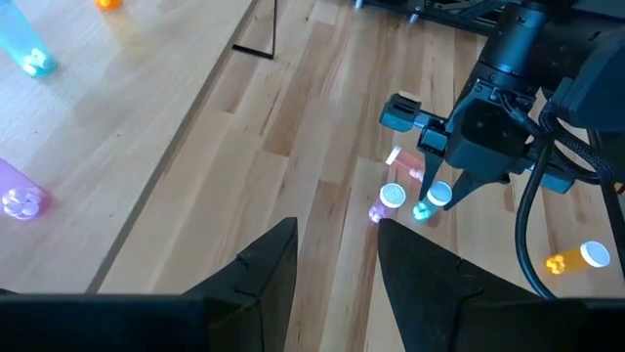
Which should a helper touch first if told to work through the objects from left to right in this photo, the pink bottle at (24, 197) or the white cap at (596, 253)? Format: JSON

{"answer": "the pink bottle"}

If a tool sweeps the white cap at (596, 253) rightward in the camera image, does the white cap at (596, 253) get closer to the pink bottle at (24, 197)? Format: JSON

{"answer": "no"}

